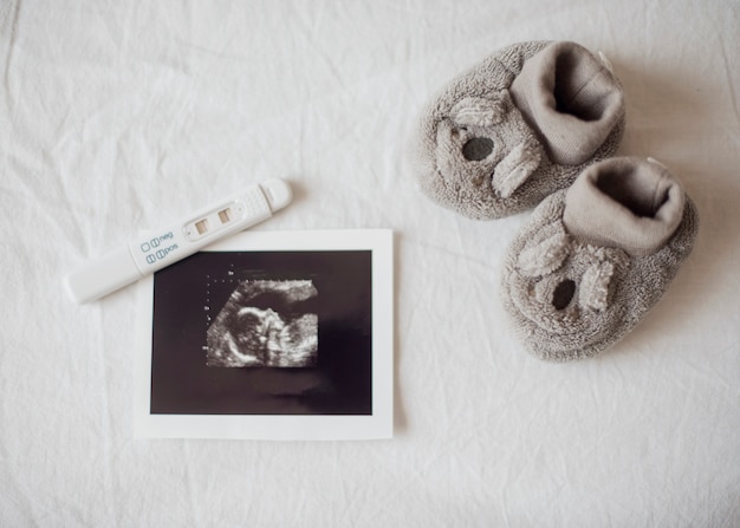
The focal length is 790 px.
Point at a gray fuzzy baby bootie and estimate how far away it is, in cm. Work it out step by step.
Location: (517, 129)
Edges: (420, 181), (614, 77)
Apparent span = √((614 − 420)² + (181 − 77)²) = 220 px
Real span ≈ 9.7 cm
Distance from the camera = focal length × real span ÷ apparent span = 790 × 9.7 ÷ 220 = 34.8 cm
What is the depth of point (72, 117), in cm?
37.8
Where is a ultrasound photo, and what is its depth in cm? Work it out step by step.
Location: (270, 338)
Edges: (137, 371), (390, 310)
Apparent span = √((390 − 137)² + (371 − 310)²) = 260 px
Real span ≈ 12.0 cm
Distance from the camera = focal length × real span ÷ apparent span = 790 × 12.0 ÷ 260 = 36.5 cm
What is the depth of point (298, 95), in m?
0.38
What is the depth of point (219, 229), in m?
0.36
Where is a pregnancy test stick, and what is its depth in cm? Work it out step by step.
Location: (177, 240)
Edges: (69, 292), (289, 188)
Apparent span = √((289 − 69)² + (292 − 188)²) = 243 px
Real span ≈ 11.2 cm
Distance from the camera = focal length × real span ÷ apparent span = 790 × 11.2 ÷ 243 = 36.4 cm
